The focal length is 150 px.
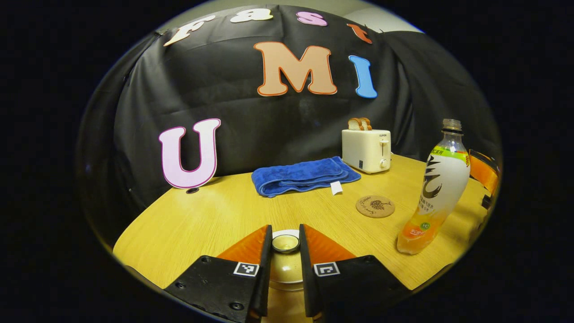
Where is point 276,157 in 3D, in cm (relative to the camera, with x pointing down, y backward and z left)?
(-4.1, -59.5, 4.1)

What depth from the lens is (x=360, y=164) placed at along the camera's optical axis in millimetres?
434

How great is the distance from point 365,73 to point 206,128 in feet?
2.665

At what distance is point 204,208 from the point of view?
30.2 centimetres

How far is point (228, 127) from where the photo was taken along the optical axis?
0.502 metres

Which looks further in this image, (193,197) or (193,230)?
(193,197)

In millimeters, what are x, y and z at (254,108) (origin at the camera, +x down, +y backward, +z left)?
(-248, -495, 119)

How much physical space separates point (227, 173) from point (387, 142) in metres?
0.614

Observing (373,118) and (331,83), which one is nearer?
(331,83)

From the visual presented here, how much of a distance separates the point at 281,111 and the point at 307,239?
51.6 cm

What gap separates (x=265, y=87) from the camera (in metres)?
0.465

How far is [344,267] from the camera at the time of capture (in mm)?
61

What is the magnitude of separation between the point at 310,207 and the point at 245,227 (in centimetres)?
13.6

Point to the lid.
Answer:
(285, 243)

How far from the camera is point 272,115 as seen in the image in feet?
1.704

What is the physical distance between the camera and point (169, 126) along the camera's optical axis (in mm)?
431

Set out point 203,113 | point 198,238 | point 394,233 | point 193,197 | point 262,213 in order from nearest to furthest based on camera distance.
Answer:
point 394,233 < point 198,238 < point 262,213 < point 193,197 < point 203,113

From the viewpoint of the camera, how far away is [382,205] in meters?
0.231
